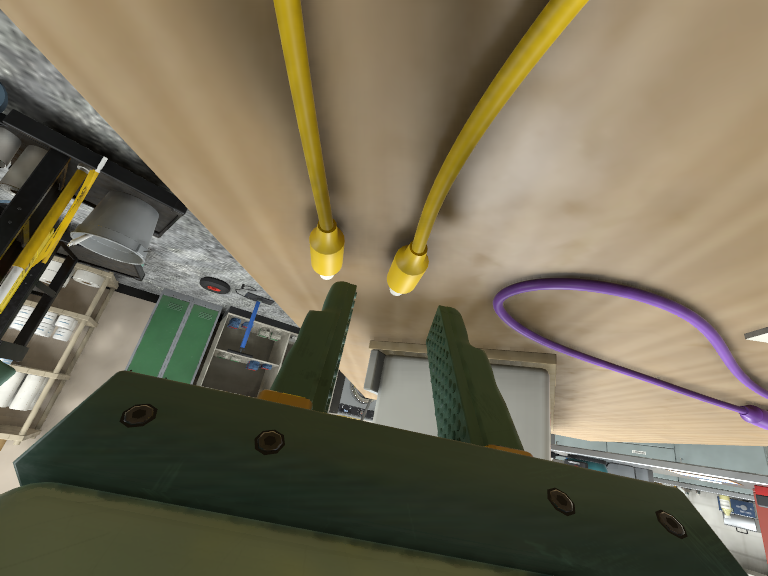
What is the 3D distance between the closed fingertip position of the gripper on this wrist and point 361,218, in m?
0.04

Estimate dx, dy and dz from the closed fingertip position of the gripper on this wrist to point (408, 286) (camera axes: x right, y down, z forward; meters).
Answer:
(0.008, -0.012, 0.015)

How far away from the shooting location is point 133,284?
368.0cm

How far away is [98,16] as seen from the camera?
0.09 metres

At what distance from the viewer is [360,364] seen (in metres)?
0.49

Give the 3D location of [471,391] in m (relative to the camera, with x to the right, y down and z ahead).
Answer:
(0.026, 0.030, 0.099)

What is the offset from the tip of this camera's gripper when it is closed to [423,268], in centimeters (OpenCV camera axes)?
(1.4, -2.0, 0.3)

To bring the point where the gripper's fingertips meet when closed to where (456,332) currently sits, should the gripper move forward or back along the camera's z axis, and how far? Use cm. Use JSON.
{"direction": "back", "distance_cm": 2.3}

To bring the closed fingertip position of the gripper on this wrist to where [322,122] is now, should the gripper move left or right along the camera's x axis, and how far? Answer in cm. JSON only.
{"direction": "left", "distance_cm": 2.3}

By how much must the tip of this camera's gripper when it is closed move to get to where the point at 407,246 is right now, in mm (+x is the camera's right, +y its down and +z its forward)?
(7, -31, 6)

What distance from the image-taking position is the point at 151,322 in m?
3.43

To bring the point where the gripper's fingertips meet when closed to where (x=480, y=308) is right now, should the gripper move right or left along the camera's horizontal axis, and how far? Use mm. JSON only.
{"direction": "right", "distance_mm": 57}

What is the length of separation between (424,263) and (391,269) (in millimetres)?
18

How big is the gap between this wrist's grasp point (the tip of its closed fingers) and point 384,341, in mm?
193

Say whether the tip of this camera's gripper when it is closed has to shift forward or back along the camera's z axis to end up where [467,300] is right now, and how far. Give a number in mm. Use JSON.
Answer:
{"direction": "forward", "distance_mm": 57}

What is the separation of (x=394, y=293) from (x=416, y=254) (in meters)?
0.05

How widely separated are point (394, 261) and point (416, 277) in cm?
1.3

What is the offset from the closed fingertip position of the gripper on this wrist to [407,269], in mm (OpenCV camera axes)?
(7, -20, 2)

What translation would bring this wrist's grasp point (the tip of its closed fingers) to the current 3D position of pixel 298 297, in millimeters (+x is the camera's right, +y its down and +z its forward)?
(-70, -4, 113)

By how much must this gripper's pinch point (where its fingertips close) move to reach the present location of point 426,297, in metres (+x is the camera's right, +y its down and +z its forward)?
(0.023, -0.005, 0.064)
